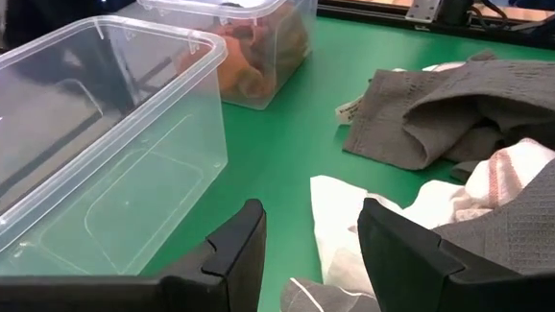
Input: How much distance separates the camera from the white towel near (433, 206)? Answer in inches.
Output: 11.2
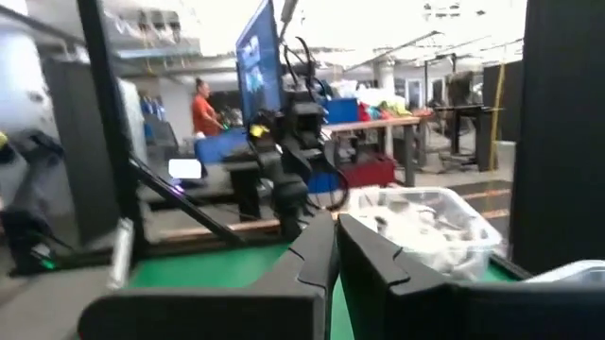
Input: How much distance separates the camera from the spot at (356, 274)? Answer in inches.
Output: 3.0
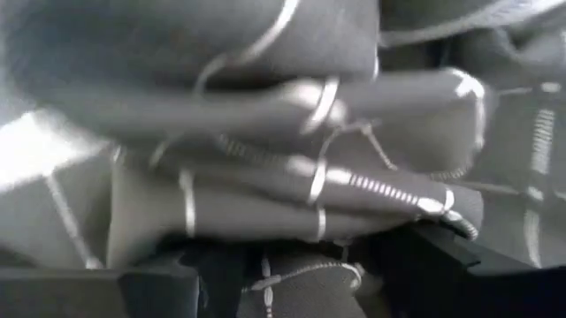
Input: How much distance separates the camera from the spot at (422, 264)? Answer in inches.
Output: 2.9
